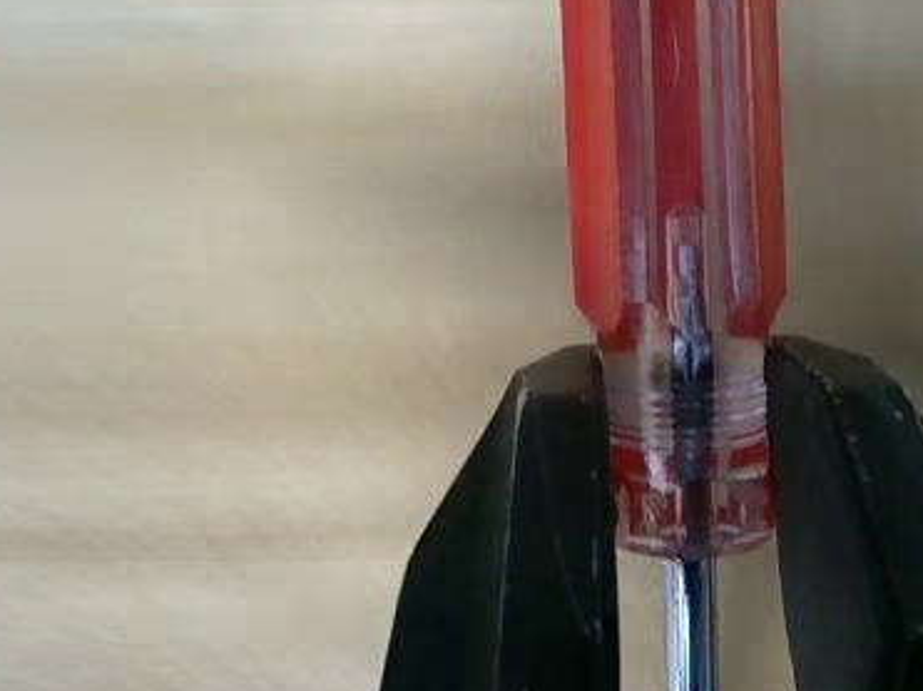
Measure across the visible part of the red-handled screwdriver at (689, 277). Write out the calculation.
Real size ≈ 2.1 cm
Edges: (575, 282), (784, 273)
Size in pixels = √((784 - 575)² + (282 - 273)²) = 209 px
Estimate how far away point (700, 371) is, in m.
0.096
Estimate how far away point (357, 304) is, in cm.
13.1
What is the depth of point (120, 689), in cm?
12.4
